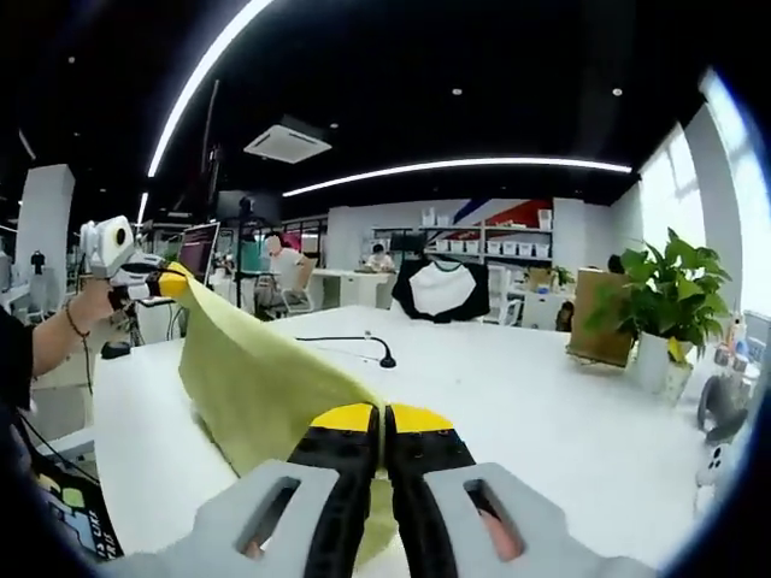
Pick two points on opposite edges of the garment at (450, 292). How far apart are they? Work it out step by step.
True span ≈ 45.2 cm
Opposite edges: (394, 287), (488, 296)
Apparent span = √((488 − 394)² + (296 − 287)²) = 94 px
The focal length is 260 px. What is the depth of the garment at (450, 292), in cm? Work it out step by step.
Distance = focal length × true span / apparent span = 260 × 45.2 / 94 = 125.0 cm
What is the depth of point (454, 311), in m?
1.071
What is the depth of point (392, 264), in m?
4.662
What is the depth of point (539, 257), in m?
4.133
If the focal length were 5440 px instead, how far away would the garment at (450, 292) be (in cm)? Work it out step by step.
Distance = focal length × true span / apparent span = 5440 × 45.2 / 94 = 2615.8 cm
